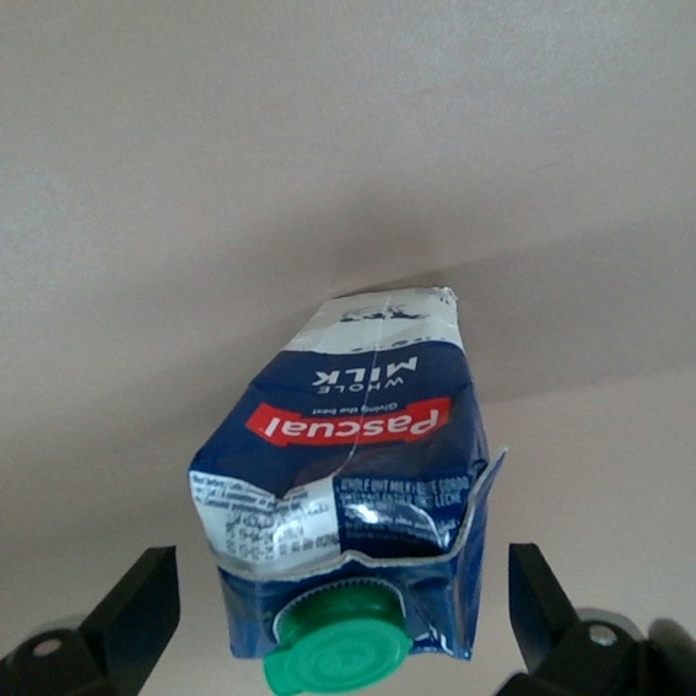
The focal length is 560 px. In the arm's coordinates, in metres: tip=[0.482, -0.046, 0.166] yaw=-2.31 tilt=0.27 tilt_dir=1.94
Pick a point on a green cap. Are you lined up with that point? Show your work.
Green cap: pixel (342, 637)
Where the gripper would land: (343, 554)
Gap right in the picture ≈ 0.006 m
Gap up in the picture ≈ 0.008 m, ignoring height (the point only appears below the landing spot because of the viewpoint)
Picture right, in the arm's axes = (cos(yaw), sin(yaw)) = (cos(-2.31), sin(-2.31)) = (-0.674, -0.739)
Picture up, in the arm's axes = (-sin(yaw), cos(yaw)) = (0.739, -0.674)
Move = gap right × picture right + gap up × picture up = 0.006 × (-0.674, -0.739) + 0.008 × (0.739, -0.674) = (0.002, -0.010) m
Target = tip + move = (0.482, -0.046) + (0.002, -0.010) = (0.484, -0.056) m
Length of the move = √(0.002² + (-0.010)²) = 0.010 m
Lined up (within 0.02 m)? 0.010 < 0.02, so yes
